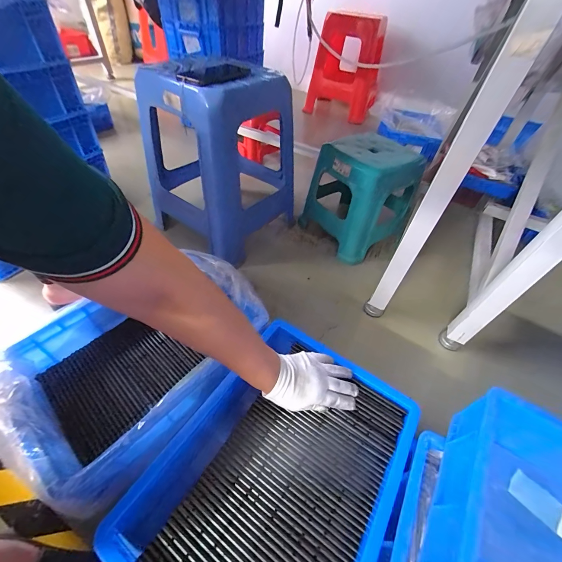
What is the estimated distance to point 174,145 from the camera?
1.19 metres

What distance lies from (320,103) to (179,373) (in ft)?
6.14

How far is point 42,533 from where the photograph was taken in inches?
16.17

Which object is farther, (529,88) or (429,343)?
(529,88)

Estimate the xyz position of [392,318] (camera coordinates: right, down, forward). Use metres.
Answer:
(0.293, 0.100, 0.726)

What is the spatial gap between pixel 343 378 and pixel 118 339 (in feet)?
1.65

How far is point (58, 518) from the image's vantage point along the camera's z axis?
0.42 m

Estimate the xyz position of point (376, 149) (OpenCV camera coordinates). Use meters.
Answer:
(0.263, -0.363, 0.761)

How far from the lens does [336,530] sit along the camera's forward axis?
372 millimetres

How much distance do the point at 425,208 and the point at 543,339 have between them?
21.02 inches

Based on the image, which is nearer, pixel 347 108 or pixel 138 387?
pixel 138 387

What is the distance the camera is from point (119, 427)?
503 millimetres

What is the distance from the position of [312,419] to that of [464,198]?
34.20 inches

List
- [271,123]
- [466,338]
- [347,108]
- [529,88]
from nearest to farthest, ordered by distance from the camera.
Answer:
[466,338] → [529,88] → [271,123] → [347,108]

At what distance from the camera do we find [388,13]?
142.2 cm

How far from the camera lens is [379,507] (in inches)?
15.60

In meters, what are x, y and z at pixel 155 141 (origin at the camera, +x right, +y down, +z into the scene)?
(-0.338, -0.376, 0.744)

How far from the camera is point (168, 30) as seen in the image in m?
1.25

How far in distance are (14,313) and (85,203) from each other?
2.491 feet

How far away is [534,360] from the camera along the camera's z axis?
0.65 m

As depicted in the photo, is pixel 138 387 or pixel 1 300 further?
pixel 1 300

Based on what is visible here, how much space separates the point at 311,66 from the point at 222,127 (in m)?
1.54

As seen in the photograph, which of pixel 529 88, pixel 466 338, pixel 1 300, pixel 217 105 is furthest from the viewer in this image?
pixel 529 88
